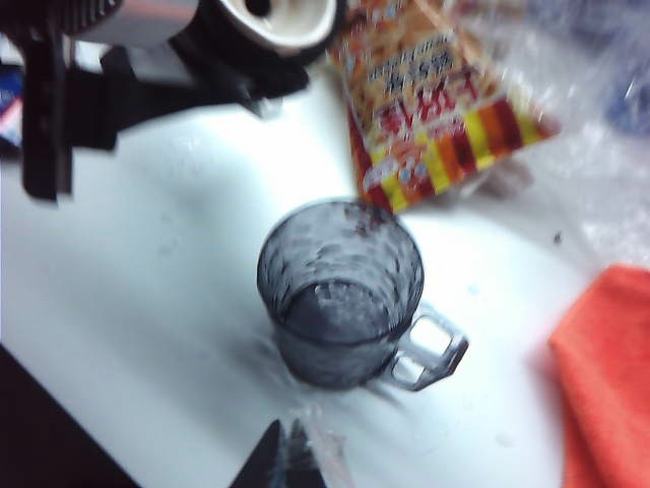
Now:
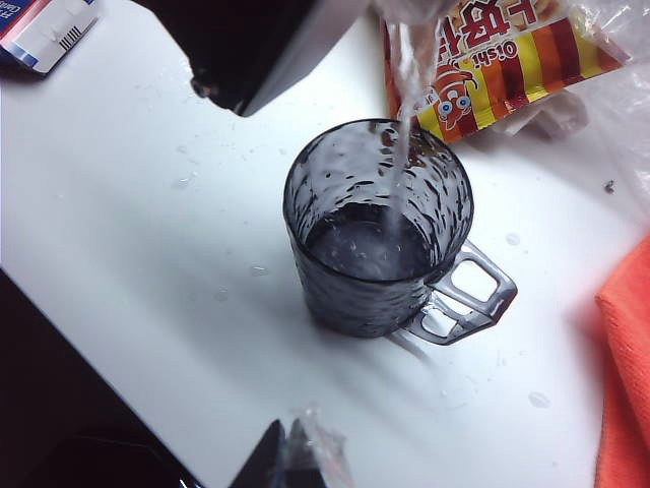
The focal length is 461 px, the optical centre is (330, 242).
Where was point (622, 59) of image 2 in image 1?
[556, 128]
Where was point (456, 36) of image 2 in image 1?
[411, 114]
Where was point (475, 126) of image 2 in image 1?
[432, 190]
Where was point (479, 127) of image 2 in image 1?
[437, 190]
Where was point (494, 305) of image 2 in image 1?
[449, 358]
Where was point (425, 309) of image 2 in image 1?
[396, 356]
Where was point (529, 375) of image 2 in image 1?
[494, 417]
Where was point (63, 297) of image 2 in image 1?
[60, 364]
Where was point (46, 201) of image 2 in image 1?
[42, 274]
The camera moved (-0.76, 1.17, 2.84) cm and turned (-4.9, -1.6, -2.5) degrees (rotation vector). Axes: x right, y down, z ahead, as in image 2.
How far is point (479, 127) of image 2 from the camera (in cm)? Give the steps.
Match in image 1: (437, 190)
Lens distortion: small
Without the rotation = (437, 190) rotated by (4.9, 1.6, 2.5) degrees = (455, 154)
Shift in y = 154 - 127 = 27 px
Pixels from centre = 154 - 242 = -88 px
Depth = (focal length * move down - pixels from centre * move ahead) / shift = (461 * 1.17 - (-88) * 2.84) / 27 = (539.37 - (-249.92)) / 27 = 789.29 / 27 = 29.2 cm
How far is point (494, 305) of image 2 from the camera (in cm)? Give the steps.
Match in image 1: (449, 358)
Lens distortion: small
Without the rotation = (449, 358) rotated by (4.9, 1.6, 2.5) degrees = (456, 323)
Shift in x = 456 - 494 = -38 px
Pixels from centre = 456 - 330 = 126 px
Depth = (focal length * move right - pixels from centre * move ahead) / shift = (461 * (-0.76) - 126 * 2.84) / (-38) = (-350.36 - 357.84) / (-38) = -708.2 / (-38) = 18.6 cm
